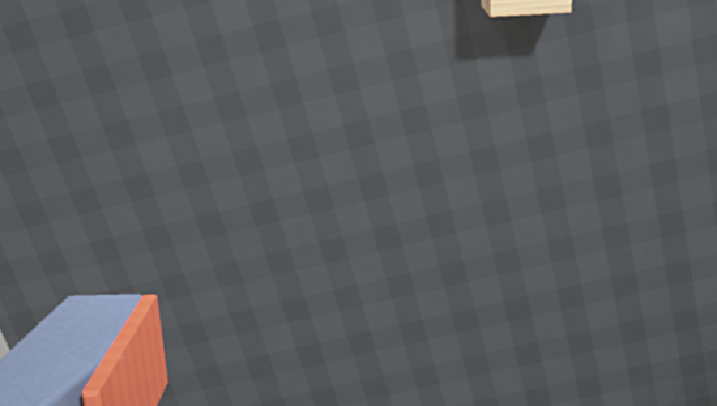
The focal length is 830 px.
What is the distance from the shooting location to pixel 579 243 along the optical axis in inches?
15.56

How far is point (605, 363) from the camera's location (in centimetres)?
41.9

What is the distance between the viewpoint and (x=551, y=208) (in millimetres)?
389

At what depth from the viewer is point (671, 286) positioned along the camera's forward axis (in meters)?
0.402

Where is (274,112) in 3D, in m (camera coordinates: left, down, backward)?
(0.038, -0.041, -0.376)

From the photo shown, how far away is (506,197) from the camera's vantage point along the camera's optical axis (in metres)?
0.388

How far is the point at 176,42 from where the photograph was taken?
36.5cm

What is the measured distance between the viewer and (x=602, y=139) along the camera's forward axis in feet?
1.233

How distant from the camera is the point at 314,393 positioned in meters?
0.430

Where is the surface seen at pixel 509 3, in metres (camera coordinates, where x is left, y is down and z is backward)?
(-0.060, -0.079, -0.323)

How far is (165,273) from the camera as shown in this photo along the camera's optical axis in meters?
0.407
